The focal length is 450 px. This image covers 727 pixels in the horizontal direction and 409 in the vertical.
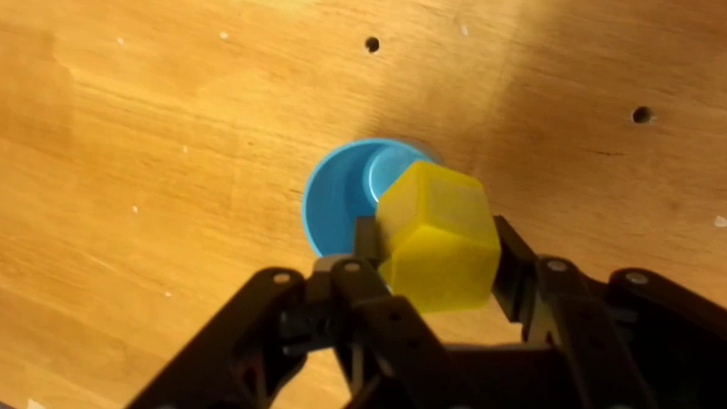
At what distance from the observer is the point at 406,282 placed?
145 mm

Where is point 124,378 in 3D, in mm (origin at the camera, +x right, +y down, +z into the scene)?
(-222, 162, 413)

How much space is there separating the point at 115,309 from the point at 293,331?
0.350 m

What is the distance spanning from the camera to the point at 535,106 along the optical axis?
10.37 inches

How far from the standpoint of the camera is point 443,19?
0.263 meters

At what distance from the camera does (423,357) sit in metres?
0.083

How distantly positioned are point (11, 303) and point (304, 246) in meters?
0.323

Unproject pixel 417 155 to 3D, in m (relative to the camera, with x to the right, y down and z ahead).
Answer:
(0.034, -0.031, 0.284)

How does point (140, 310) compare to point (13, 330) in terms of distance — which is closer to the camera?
point (140, 310)

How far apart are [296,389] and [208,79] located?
0.819 ft

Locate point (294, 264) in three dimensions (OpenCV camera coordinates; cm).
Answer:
(-5.1, 4.4, 33.1)

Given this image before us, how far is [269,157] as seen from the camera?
314mm

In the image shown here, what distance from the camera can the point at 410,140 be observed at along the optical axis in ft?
0.914

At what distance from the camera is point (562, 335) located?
0.299ft

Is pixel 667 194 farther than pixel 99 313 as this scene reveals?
No

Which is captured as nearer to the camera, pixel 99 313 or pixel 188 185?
pixel 188 185

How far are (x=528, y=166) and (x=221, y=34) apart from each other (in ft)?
0.708

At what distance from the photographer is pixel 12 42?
346 mm

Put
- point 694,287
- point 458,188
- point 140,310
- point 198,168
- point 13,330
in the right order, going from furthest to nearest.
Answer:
point 13,330, point 140,310, point 198,168, point 694,287, point 458,188

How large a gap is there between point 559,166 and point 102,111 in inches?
12.86

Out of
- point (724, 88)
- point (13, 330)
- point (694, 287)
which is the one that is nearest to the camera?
point (724, 88)

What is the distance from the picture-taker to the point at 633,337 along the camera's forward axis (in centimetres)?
11.8

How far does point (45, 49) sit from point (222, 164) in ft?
0.549
